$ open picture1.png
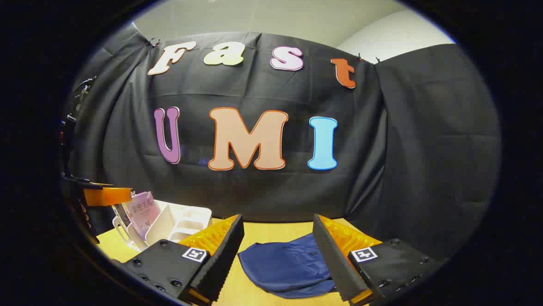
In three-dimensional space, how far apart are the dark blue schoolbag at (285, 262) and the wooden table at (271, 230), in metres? I'd say 0.252 metres.
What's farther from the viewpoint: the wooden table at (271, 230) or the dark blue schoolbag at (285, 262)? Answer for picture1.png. The wooden table is the more distant one.
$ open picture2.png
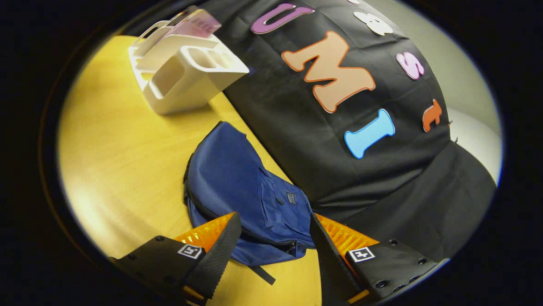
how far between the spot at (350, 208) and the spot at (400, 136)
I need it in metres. Somewhere around 0.539 metres.
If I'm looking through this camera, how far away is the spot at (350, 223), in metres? I'd estimate 0.676 metres.
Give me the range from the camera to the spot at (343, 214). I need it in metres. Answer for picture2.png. Around 0.717 metres.
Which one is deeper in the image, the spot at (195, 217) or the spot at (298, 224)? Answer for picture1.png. The spot at (298, 224).
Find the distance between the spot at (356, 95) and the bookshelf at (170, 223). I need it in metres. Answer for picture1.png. approx 1.152 metres
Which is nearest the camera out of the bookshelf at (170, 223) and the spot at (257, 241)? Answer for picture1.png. The bookshelf at (170, 223), I think.
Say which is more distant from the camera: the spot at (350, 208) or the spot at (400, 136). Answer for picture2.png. The spot at (350, 208) is deeper.
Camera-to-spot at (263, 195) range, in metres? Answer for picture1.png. The spot at (263, 195) sits about 0.671 metres away.
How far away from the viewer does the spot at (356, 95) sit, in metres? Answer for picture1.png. The camera is 0.713 metres from the spot at (356, 95).
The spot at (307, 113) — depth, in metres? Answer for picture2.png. 0.587 metres from the camera.
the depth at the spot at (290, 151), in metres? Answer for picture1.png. 0.675 metres, roughly.
